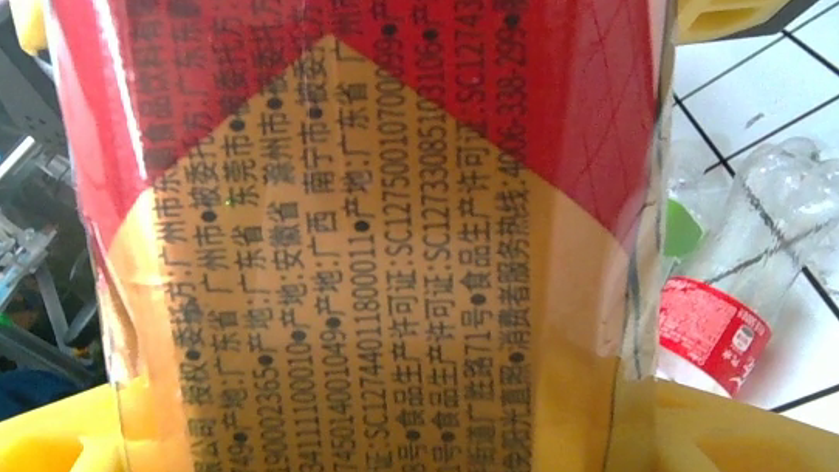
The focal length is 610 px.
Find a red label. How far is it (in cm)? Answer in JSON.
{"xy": [709, 328], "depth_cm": 33.5}
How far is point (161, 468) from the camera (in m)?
0.061
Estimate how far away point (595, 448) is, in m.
0.061
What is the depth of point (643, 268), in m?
0.060
